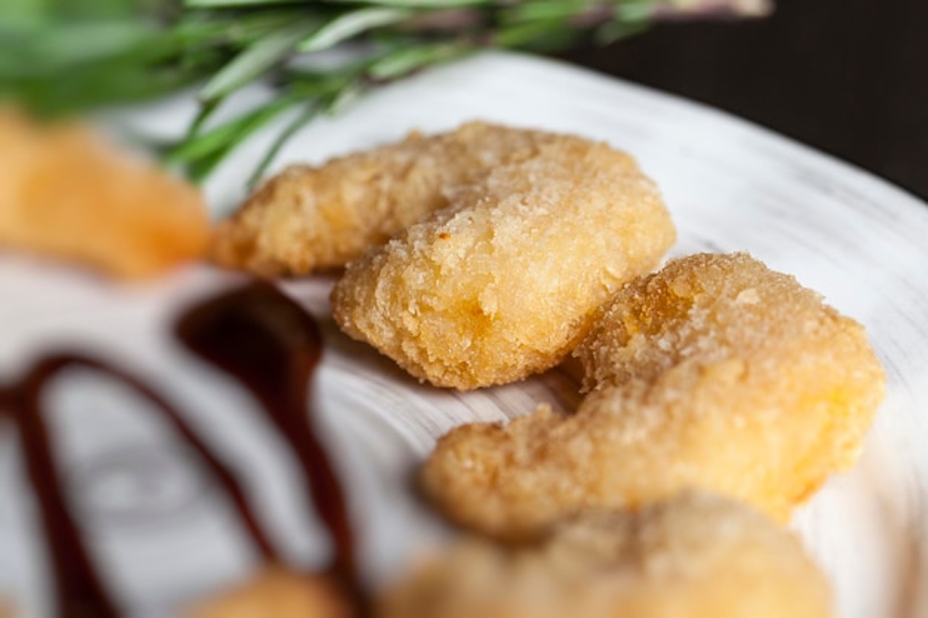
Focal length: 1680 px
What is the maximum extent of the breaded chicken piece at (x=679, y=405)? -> 2.1 inches
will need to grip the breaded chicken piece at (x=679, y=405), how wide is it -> 1.0 inches
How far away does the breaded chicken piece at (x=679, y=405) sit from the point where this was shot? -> 7.6 inches
